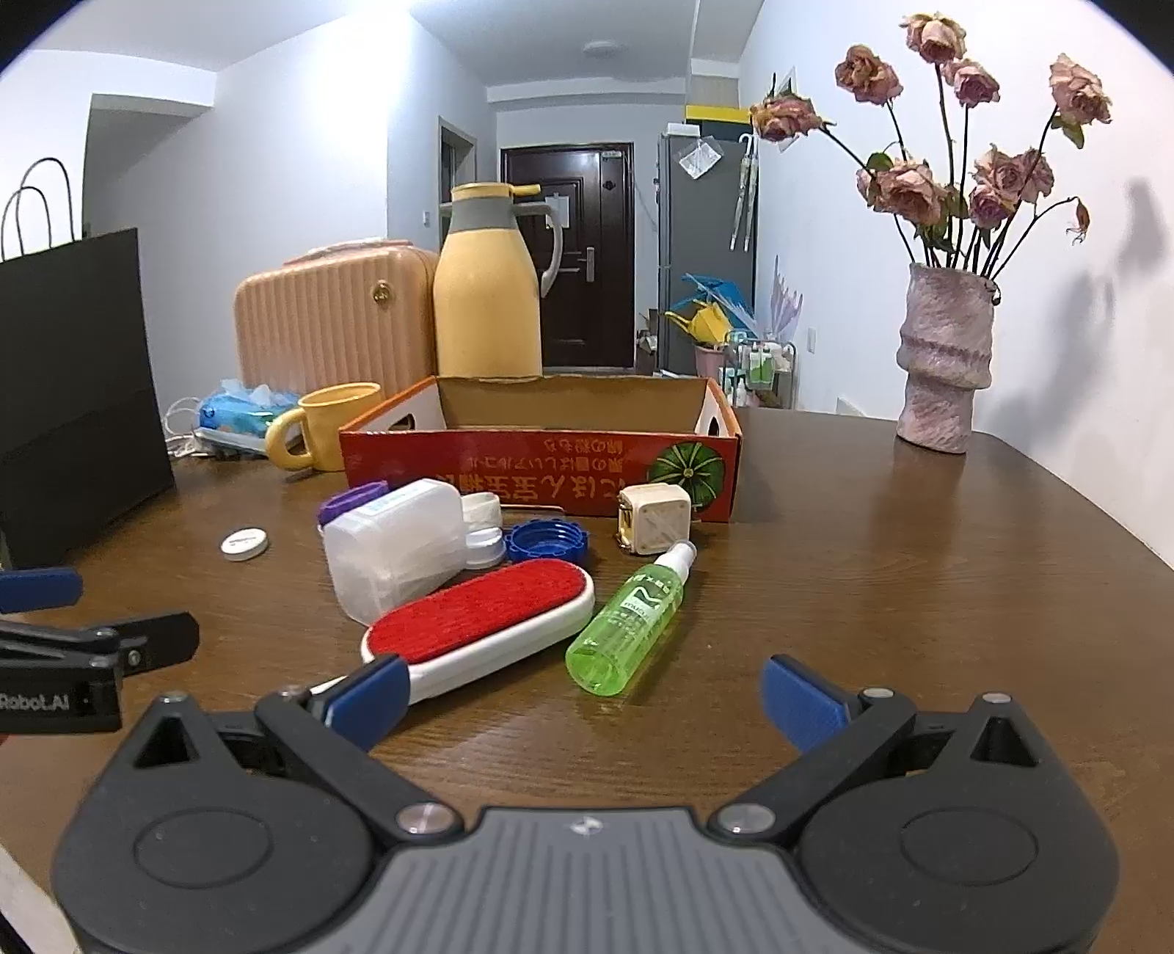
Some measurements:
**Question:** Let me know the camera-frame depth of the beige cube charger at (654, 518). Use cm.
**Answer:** 36.7 centimetres

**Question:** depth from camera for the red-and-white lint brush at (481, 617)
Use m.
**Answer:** 0.266 metres

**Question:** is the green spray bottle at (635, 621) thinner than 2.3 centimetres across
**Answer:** no

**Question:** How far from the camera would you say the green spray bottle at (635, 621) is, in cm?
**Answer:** 26.6 centimetres

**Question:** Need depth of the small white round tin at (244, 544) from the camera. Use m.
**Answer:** 0.378 metres

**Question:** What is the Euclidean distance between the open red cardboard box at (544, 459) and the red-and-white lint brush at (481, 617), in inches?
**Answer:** 6.9 inches

